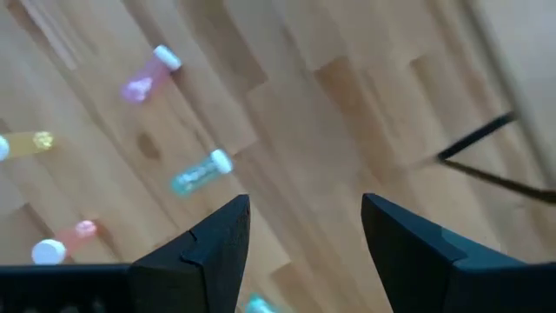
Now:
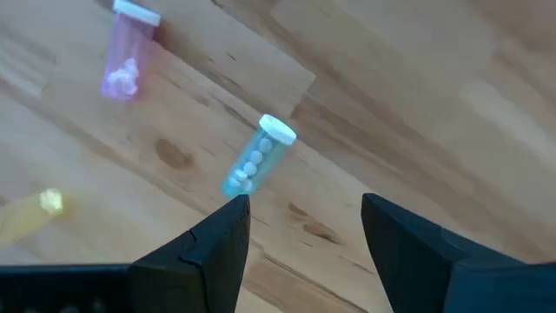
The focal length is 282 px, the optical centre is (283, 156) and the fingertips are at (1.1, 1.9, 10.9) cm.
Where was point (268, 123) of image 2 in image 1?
[217, 156]
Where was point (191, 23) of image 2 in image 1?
[198, 78]
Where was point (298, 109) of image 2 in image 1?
[239, 154]
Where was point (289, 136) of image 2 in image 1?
[226, 168]
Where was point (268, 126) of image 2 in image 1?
[216, 158]
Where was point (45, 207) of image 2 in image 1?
[35, 141]
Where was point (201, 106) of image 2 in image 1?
[180, 125]
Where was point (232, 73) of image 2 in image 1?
[209, 116]
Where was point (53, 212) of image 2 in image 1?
[40, 146]
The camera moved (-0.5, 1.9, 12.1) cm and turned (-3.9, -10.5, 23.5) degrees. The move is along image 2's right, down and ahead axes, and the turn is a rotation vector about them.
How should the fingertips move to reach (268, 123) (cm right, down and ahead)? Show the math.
Same point in image 1: (217, 156)
Lens distortion: small
Corrected for the turn = (217, 156) rotated by (3.9, 10.5, -23.5) degrees = (270, 153)
Disparity in y = 153 - 123 = 30 px
Pixels from centre = 153 - 156 = -3 px
Depth = (focal length * move down - pixels from centre * move ahead) / disparity = (282 * 1.9 - (-3) * 12.1) / 30 = (535.8 - (-36.3)) / 30 = 572.1 / 30 = 19.1 cm
Right of the camera = (x - centre x) * depth / focal length = (268 - 283) * 19.1 / 282 = -1.0 cm
Down from the camera = (y - centre y) * depth / focal length = (123 - 156) * 19.1 / 282 = -2.2 cm
Offset = (right, down, depth) - fingertips = (-1.0, -2.2, 19.1) - (1.1, 1.9, 10.9) = (-2.1, -4.1, 8.2) cm
Between the fingers? no
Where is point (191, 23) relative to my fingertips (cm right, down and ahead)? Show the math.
Same point in image 1: (198, 78)
Lens distortion: small
Corrected for the turn = (198, 78) rotated by (3.9, 10.5, -23.5) degrees = (223, 91)
Disparity in y = 91 - 23 = 68 px
Pixels from centre = 91 - 156 = -65 px
Depth = (focal length * move down - pixels from centre * move ahead) / disparity = (282 * 1.9 - (-65) * 12.1) / 68 = (535.8 - (-786.5)) / 68 = 1322.3 / 68 = 19.4 cm
Right of the camera: about -6.4 cm
Down from the camera: about -9.3 cm
Offset = (right, down, depth) - fingertips = (-6.4, -9.3, 19.4) - (1.1, 1.9, 10.9) = (-7.5, -11.2, 8.5) cm
Between the fingers? no
